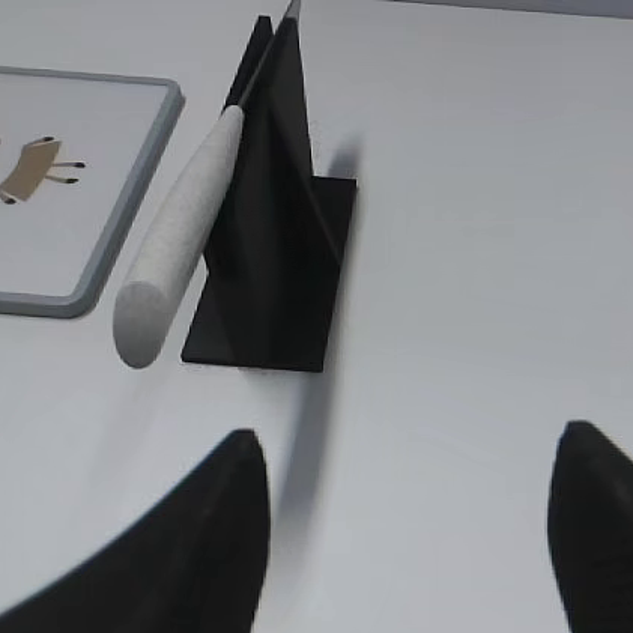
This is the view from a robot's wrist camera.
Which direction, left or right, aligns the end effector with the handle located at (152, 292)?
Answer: Left
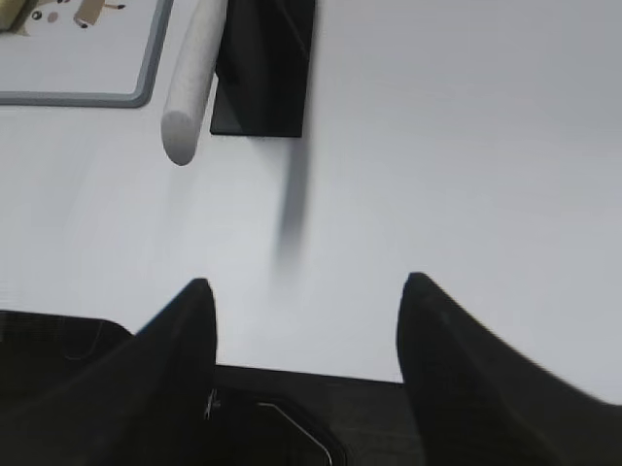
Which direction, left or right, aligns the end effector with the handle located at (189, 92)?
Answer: Left
